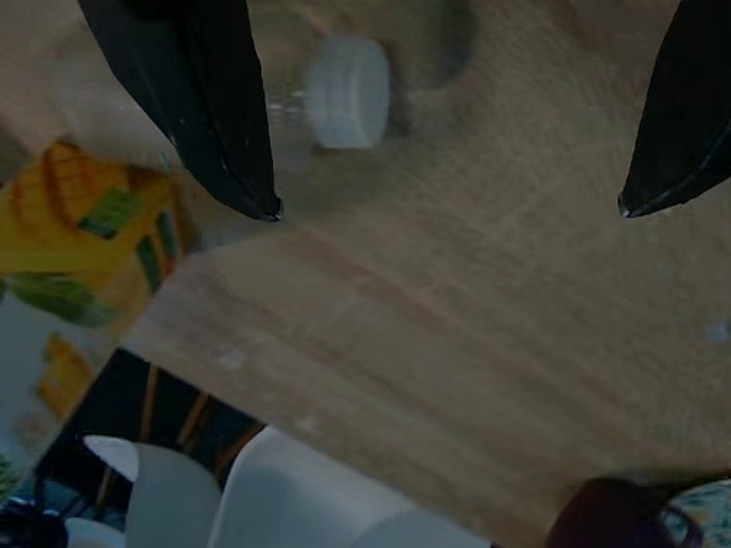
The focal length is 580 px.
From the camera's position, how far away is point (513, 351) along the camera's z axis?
0.331 metres

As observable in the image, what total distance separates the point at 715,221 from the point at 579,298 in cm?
7.5

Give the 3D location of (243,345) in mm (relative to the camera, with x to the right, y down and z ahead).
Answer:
(-87, 51, 427)

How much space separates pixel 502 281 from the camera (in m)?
0.293

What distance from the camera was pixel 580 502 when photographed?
404 millimetres

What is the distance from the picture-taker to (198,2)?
73 mm

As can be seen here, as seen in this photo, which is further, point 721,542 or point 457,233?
point 721,542

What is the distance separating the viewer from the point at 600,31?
0.190 m

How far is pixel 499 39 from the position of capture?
204 millimetres

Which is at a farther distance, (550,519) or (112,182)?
(550,519)

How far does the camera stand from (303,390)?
451 mm

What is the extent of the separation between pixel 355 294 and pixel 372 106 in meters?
0.144

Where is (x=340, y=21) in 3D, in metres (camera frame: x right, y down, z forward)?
(-0.009, -0.094, 0.219)

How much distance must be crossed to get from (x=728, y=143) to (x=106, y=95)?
8.27 inches

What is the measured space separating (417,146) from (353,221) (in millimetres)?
62

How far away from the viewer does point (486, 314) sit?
0.316 meters

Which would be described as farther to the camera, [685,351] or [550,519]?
[550,519]
